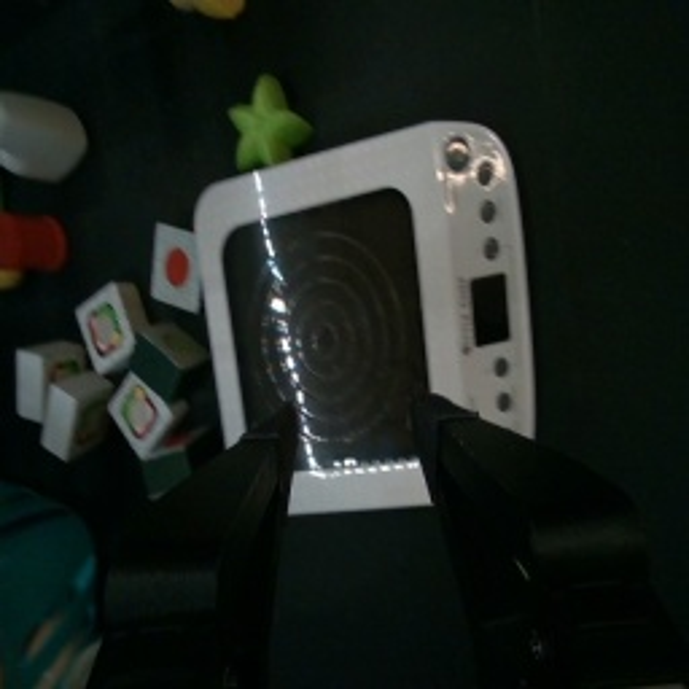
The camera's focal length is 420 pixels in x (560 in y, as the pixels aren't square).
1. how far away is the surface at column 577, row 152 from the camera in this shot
213 millimetres or so.
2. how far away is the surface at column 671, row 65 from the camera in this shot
201 millimetres or so.
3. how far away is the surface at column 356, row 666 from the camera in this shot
275 millimetres or so.
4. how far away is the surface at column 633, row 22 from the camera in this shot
201 millimetres or so.
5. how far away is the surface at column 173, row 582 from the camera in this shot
69 millimetres or so.
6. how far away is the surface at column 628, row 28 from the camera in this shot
202 millimetres or so.
